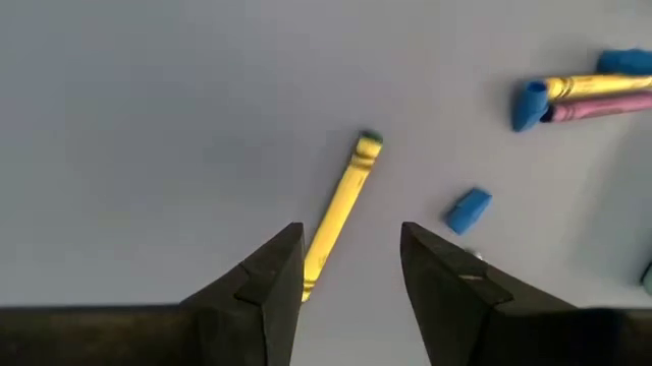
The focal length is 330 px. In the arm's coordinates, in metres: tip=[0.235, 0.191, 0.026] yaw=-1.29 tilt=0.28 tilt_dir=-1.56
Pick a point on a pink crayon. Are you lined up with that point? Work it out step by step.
Pink crayon: pixel (576, 110)
Spot straight below the gripper: (335, 202)
Gap right in the picture ≈ 0.117 m
Gap up in the picture ≈ 0.030 m
Picture right, in the arm's axes = (cos(yaw), sin(yaw)) = (cos(-1.29), sin(-1.29)) = (0.277, -0.961)
Picture up, in the arm's axes = (-sin(yaw), cos(yaw)) = (0.961, 0.277)
Move = gap right × picture right + gap up × picture up = 0.117 × (0.277, -0.961) + 0.030 × (0.961, 0.277) = (0.061, -0.104) m
New position = tip + move = (0.235, 0.191) + (0.061, -0.104) = (0.296, 0.087) m
Length of the move = √(0.061² + (-0.104)²) = 0.121 m
Lined up (within 0.02 m)? 0.121 ≥ 0.02, so no
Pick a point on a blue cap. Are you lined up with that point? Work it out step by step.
Blue cap: pixel (465, 214)
Spot straight below the gripper: (335, 202)
Gap right in the picture ≈ 0.066 m
Gap up in the picture ≈ -0.017 m
Picture right, in the arm's axes = (cos(yaw), sin(yaw)) = (cos(-1.29), sin(-1.29)) = (0.277, -0.961)
Picture up, in the arm's axes = (-sin(yaw), cos(yaw)) = (0.961, 0.277)
Move = gap right × picture right + gap up × picture up = 0.066 × (0.277, -0.961) + (-0.017) × (0.961, 0.277) = (0.002, -0.068) m
New position = tip + move = (0.235, 0.191) + (0.002, -0.068) = (0.237, 0.123) m
Length of the move = √(0.002² + (-0.068)²) = 0.068 m
Lined up (within 0.02 m)? 0.068 ≥ 0.02, so no
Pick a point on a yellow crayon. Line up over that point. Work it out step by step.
Yellow crayon: pixel (370, 142)
Spot straight below the gripper: (335, 202)
Gap right in the picture ≈ 0.014 m
Gap up in the picture ≈ 0.023 m
Picture right, in the arm's axes = (cos(yaw), sin(yaw)) = (cos(-1.29), sin(-1.29)) = (0.277, -0.961)
Picture up, in the arm's axes = (-sin(yaw), cos(yaw)) = (0.961, 0.277)
Move = gap right × picture right + gap up × picture up = 0.014 × (0.277, -0.961) + 0.023 × (0.961, 0.277) = (0.026, -0.007) m
New position = tip + move = (0.235, 0.191) + (0.026, -0.007) = (0.261, 0.184) m
Length of the move = √(0.026² + (-0.007)²) = 0.027 m
Lined up to begin with (within 0.02 m)? 0.027 ≥ 0.02, so no
